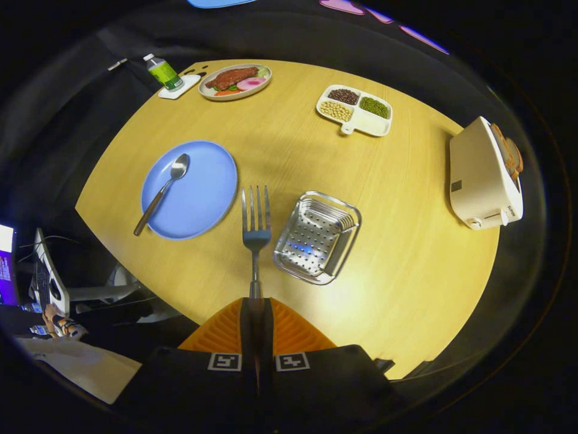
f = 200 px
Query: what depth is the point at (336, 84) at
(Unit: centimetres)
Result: 39.8
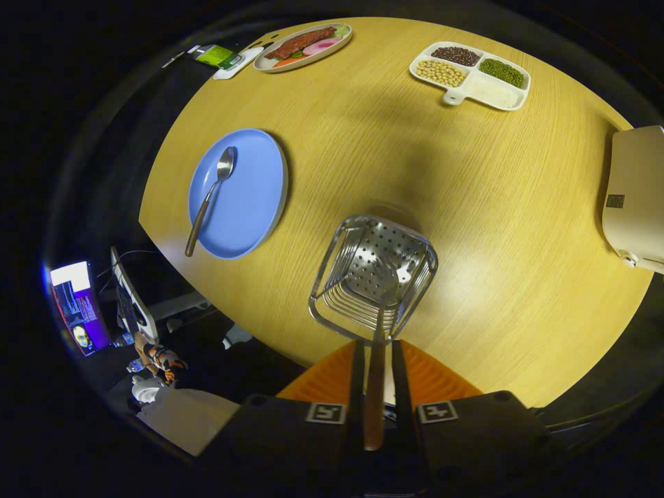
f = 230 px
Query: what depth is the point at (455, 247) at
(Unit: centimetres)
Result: 21.7
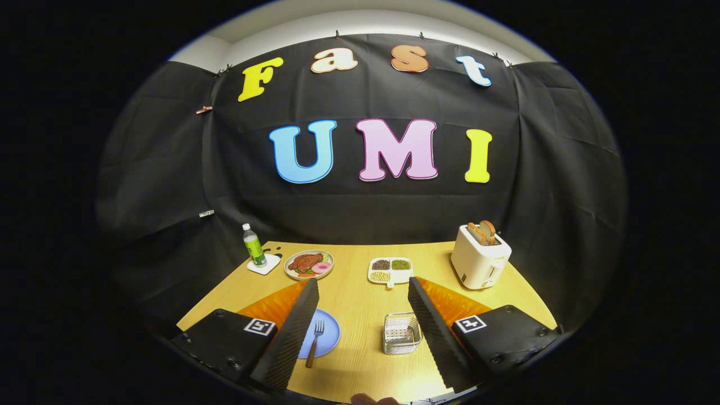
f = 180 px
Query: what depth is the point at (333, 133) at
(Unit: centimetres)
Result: 76.0
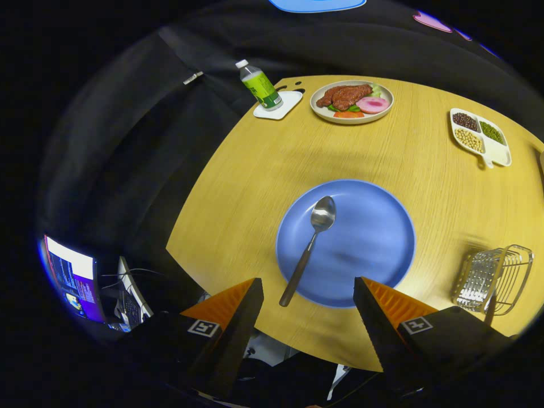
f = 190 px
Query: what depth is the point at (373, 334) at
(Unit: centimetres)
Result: 7.2
